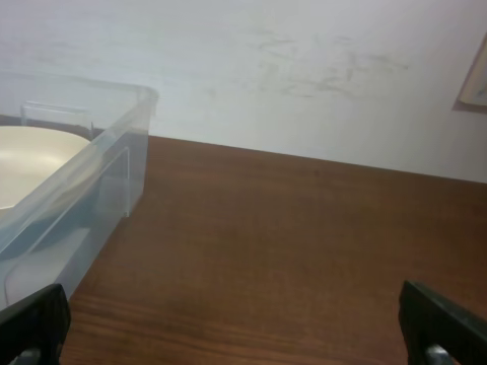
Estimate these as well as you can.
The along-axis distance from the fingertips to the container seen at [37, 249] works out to 3.9 in.
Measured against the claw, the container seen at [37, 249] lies left.
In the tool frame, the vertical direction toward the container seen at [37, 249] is down.
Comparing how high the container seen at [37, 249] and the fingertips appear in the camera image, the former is higher.
